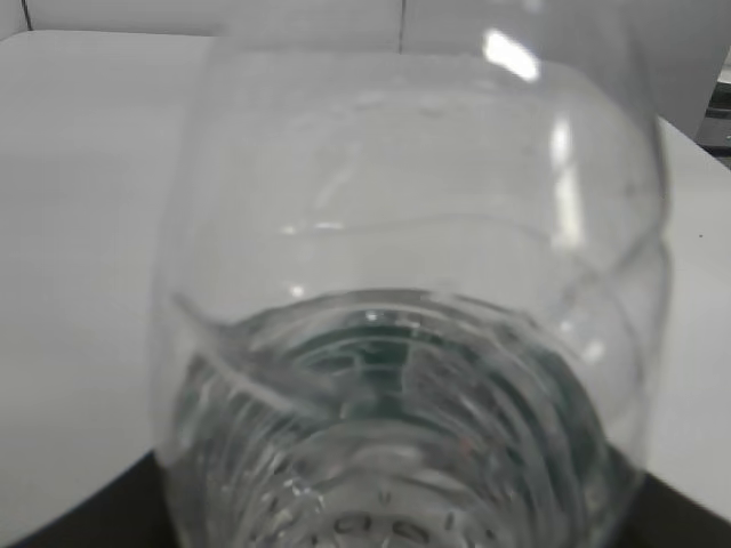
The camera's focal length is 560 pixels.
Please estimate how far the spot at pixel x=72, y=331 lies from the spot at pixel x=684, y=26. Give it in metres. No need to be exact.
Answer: 0.57 metres.
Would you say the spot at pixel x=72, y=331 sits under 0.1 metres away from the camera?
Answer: No.
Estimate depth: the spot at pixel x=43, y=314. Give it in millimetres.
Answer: 229 millimetres.
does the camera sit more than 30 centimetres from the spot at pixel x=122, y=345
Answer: No.
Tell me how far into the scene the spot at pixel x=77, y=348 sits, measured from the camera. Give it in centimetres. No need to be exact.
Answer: 21 centimetres.
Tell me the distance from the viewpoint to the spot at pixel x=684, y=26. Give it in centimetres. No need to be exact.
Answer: 53 centimetres.
